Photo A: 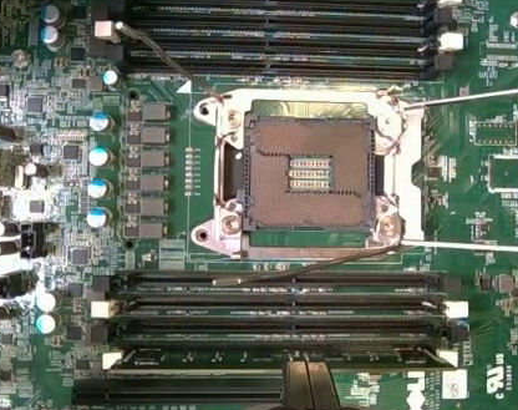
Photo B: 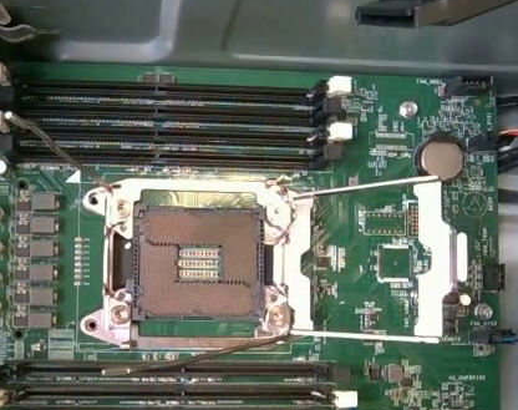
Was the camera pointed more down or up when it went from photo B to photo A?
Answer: Down
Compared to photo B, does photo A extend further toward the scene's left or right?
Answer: Left
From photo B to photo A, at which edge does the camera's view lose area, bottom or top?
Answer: Top
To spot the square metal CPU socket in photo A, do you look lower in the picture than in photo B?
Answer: No
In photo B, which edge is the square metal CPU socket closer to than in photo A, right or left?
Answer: Left
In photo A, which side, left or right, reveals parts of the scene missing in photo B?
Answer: Left
